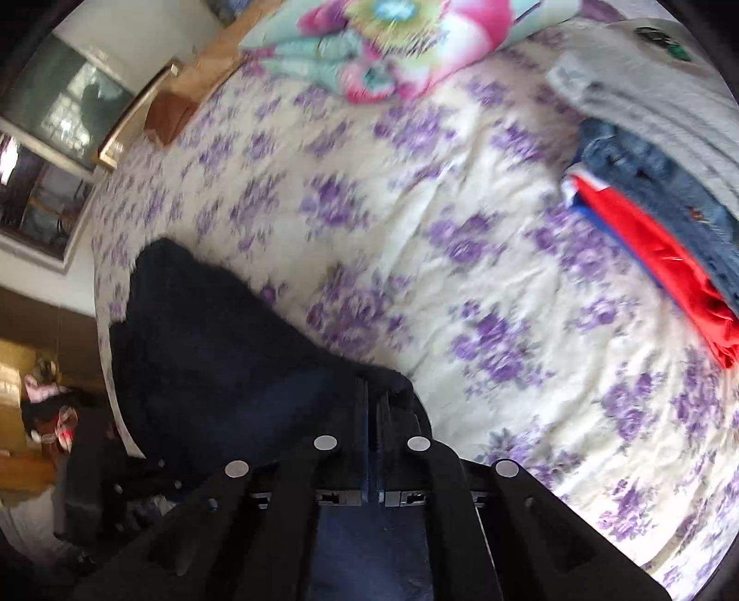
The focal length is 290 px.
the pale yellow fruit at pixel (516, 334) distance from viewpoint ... Not in the image.
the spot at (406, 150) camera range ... 7.7 inches.
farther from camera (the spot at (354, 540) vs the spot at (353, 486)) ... The spot at (354, 540).
